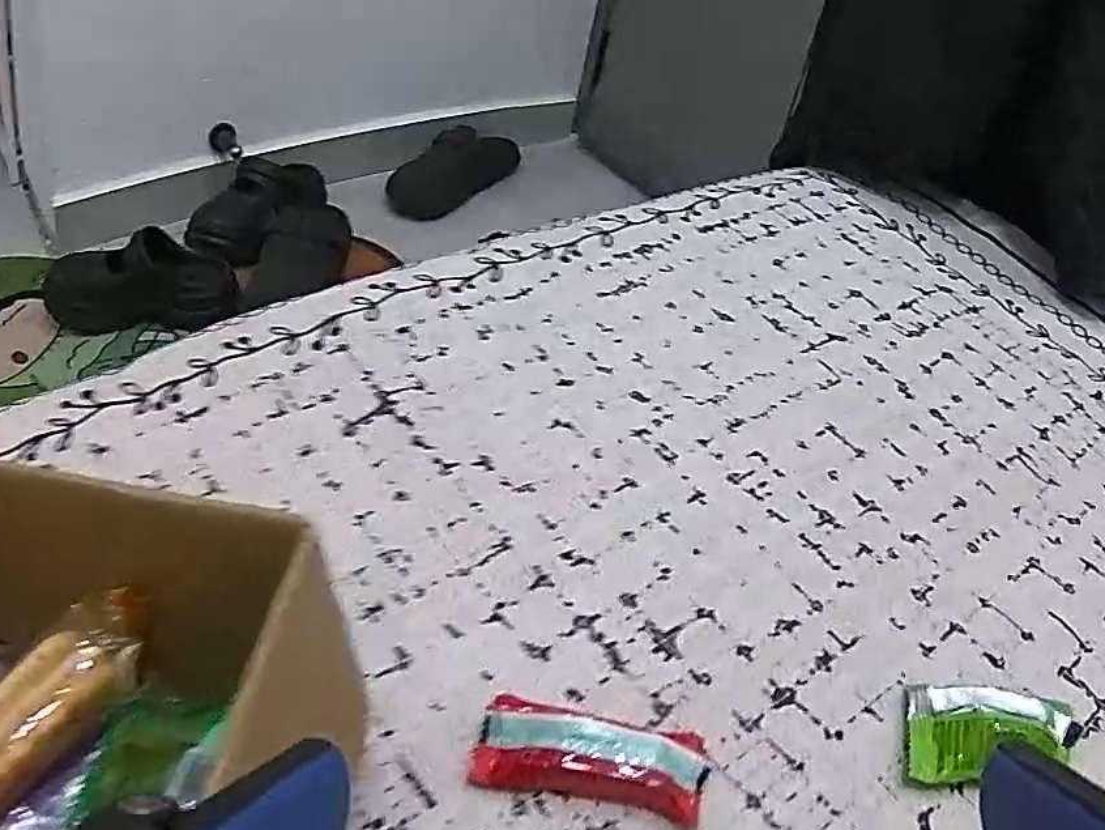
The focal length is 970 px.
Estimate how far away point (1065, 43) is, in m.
0.509
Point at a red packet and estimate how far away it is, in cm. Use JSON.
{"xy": [589, 758], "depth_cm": 29.1}
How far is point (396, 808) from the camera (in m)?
0.280
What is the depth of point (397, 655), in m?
0.319
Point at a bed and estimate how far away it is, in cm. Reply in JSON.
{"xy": [809, 429], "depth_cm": 43.8}
